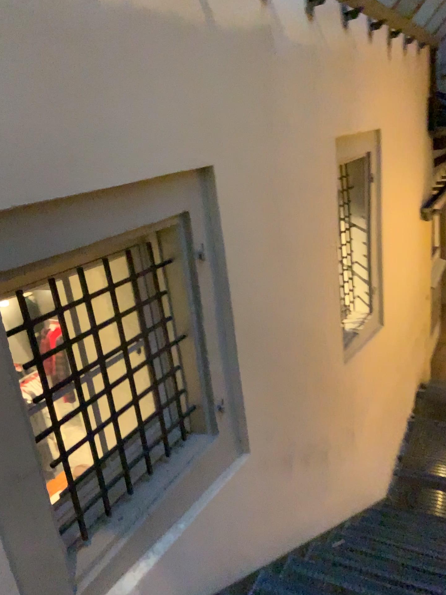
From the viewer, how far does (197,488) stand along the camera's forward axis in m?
2.07

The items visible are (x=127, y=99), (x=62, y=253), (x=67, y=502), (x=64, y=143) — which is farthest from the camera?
(x=67, y=502)

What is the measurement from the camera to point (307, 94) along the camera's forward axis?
9.09 ft

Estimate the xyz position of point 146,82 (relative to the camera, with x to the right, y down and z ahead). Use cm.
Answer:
(-25, -69, 159)

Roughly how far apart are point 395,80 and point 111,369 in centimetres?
380

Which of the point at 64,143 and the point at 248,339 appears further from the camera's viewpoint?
the point at 248,339

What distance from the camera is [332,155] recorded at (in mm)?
3257

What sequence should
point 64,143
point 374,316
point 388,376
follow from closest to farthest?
point 64,143
point 374,316
point 388,376

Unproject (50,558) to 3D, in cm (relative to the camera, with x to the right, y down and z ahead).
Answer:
(-48, 73, 139)

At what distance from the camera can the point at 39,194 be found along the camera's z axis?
1.26m

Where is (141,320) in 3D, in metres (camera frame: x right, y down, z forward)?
(-0.32, 0.09, 1.96)

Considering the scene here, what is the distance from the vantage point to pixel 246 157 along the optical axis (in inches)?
87.4

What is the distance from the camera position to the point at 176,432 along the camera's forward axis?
7.02 ft

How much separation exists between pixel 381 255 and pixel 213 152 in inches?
114

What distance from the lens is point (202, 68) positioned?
1.88m

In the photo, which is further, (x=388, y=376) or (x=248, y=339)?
(x=388, y=376)

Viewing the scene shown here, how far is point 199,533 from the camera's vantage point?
201 cm

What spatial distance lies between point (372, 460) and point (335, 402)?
1.34 metres

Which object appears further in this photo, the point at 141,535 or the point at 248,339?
the point at 248,339

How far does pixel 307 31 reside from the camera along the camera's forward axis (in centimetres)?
272

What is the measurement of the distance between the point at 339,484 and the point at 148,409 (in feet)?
7.18

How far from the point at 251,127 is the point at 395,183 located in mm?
2781

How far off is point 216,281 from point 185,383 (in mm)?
455
